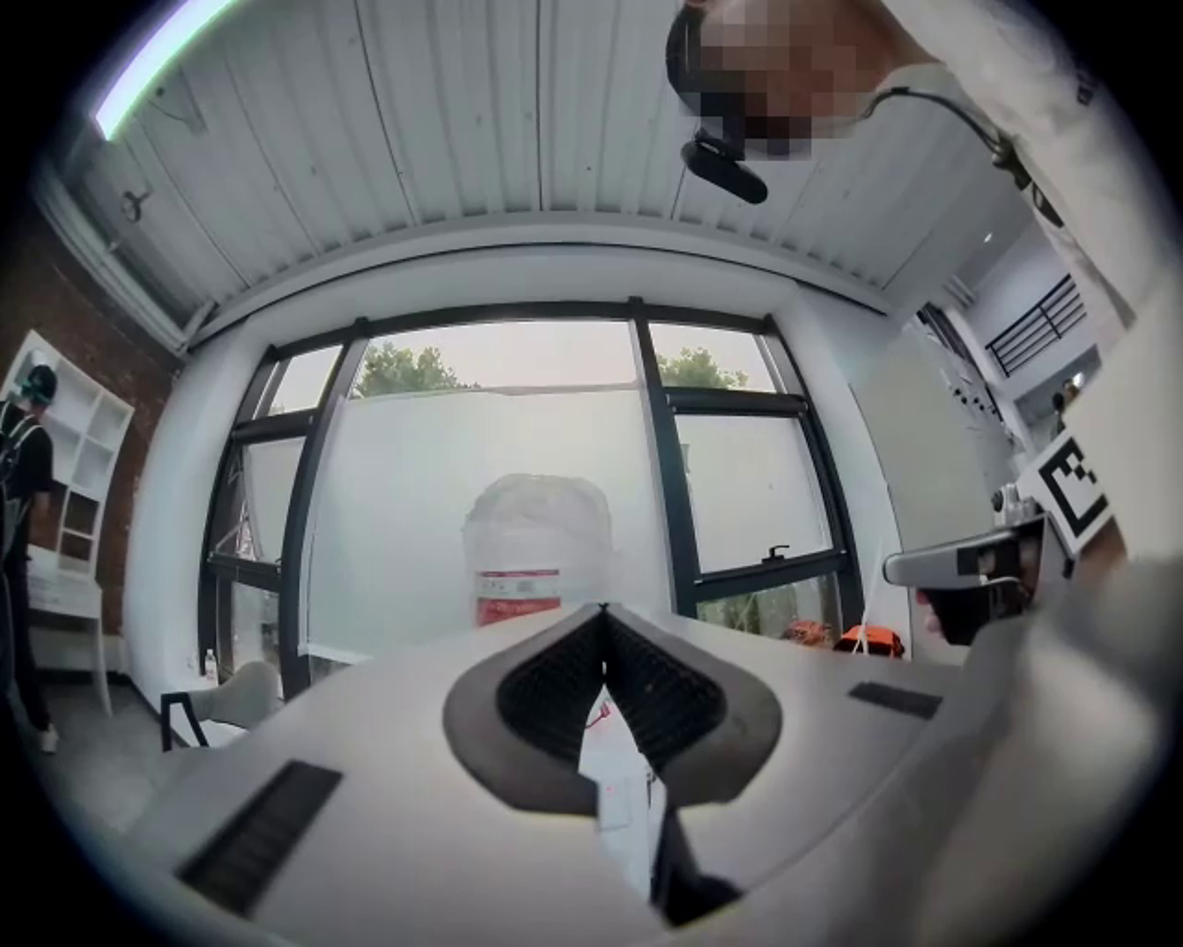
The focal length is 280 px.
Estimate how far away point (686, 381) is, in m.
1.369
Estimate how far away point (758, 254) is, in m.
1.203
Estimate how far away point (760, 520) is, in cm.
109.9
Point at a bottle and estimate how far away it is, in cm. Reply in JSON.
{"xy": [536, 548], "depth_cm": 41.1}
